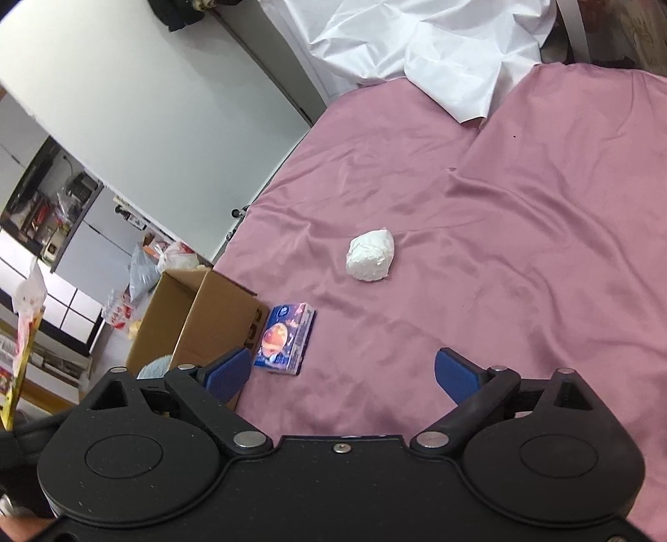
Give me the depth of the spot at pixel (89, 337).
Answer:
Somewhere near 227.4 cm.
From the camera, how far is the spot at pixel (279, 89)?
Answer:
139.9 cm, roughly.
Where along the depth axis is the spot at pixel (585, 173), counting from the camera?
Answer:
It's about 20.4 cm away.
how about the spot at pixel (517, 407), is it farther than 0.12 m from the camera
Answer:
No
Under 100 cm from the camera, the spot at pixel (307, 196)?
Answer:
Yes
